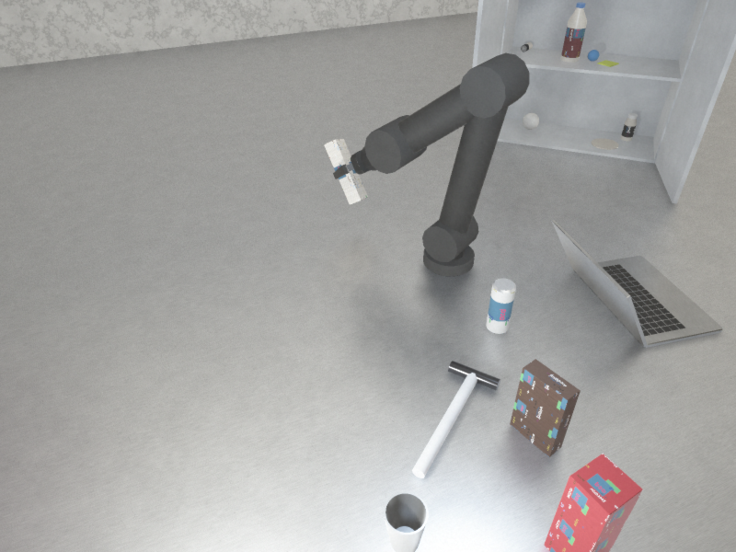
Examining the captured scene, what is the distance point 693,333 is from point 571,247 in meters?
0.337

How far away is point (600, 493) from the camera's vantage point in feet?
2.408

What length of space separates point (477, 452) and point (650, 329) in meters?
0.558

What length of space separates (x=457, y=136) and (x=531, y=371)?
1.457 m

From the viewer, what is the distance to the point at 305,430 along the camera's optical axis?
1069 millimetres

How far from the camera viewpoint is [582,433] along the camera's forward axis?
41.32 inches

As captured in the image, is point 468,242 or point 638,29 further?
point 638,29

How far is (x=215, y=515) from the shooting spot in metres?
0.931

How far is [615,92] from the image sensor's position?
82.76 inches

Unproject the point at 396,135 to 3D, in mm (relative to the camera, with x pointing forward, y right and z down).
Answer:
(1233, 65, -325)

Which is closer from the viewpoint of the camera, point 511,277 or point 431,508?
point 431,508

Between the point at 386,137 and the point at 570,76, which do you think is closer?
the point at 386,137

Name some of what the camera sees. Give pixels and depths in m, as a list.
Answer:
- hammer (453, 412): 1.065 m
- cup (405, 520): 0.897 m
- laptop (647, 292): 1.370 m
- can (500, 305): 1.219 m

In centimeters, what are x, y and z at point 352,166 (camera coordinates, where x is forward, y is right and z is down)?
(144.1, -4.1, -29.8)

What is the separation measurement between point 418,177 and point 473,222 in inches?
21.25

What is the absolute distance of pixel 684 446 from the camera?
1022 mm

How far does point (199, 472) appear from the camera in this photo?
0.998 metres

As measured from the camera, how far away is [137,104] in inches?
101.93
